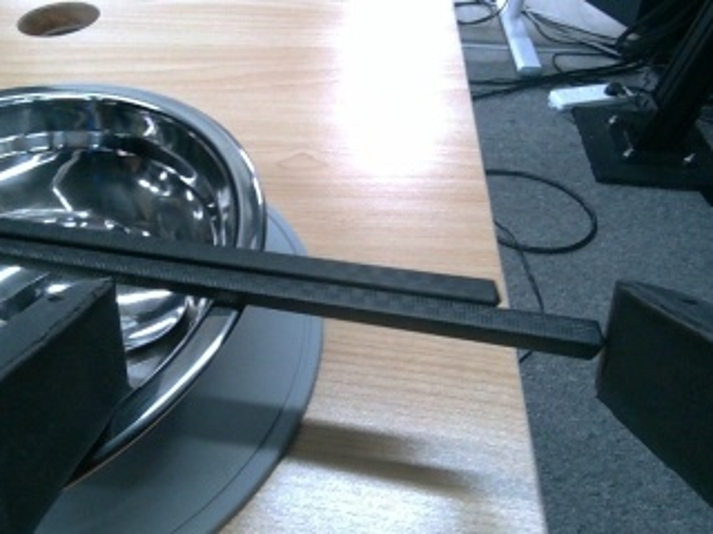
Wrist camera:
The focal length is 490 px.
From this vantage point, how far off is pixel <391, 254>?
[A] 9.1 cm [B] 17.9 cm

[B]

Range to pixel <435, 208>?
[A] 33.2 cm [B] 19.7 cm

[B]

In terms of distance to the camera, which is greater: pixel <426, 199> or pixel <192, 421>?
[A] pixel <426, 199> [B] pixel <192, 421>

[A]

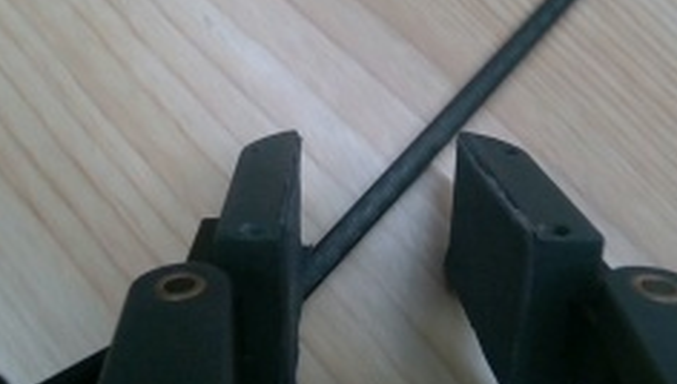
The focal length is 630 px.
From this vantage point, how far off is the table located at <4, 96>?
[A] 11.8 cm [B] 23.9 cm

[A]

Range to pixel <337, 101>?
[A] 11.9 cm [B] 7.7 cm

[A]

